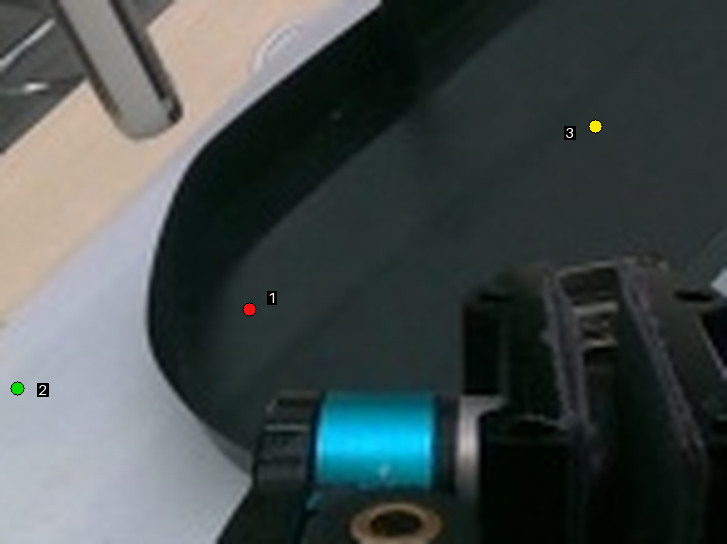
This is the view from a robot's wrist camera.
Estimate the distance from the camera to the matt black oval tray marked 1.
Approximately 36.1 cm.

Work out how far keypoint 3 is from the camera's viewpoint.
Approximately 37.8 cm.

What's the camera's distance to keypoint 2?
Approximately 36.5 cm.

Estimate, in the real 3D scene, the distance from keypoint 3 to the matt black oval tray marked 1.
Approximately 13.7 cm.

